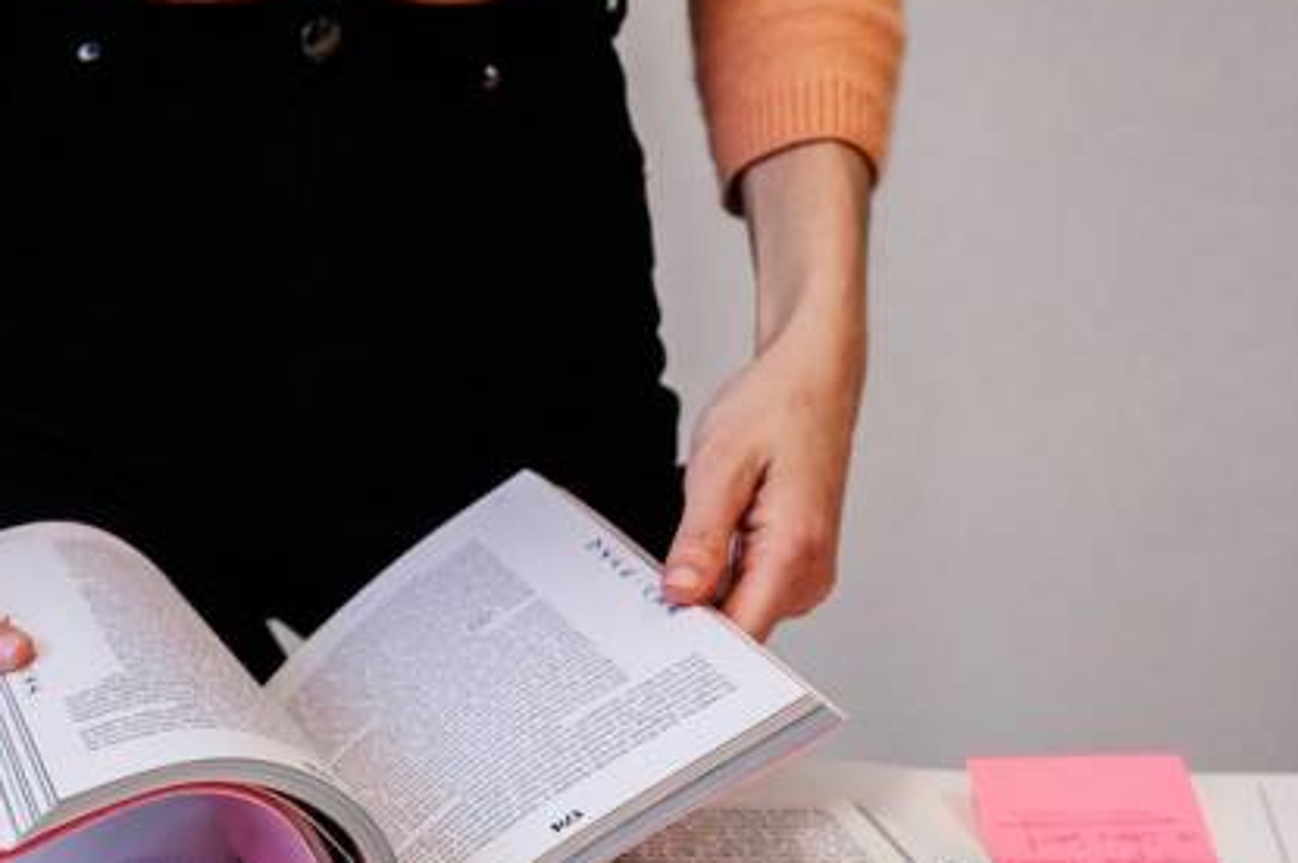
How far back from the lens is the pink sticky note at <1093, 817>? 104.6 centimeters.
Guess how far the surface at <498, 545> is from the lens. 98.3 centimeters.
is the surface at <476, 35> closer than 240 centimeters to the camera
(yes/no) Yes.
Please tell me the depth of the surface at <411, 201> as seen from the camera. 102.5 centimeters.
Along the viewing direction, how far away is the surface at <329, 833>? 85.7 centimeters.
